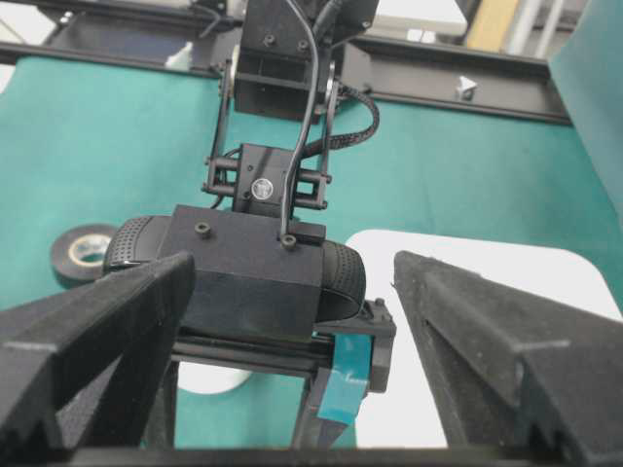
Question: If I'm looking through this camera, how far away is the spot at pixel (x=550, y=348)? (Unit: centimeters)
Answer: About 8.7 cm.

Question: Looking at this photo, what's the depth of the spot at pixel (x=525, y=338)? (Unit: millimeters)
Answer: I'd say 91 mm.

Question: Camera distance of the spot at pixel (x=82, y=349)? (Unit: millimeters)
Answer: It's roughly 93 mm from the lens.

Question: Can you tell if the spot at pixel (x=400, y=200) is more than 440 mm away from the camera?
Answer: Yes

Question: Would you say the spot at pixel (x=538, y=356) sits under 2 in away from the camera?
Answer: No

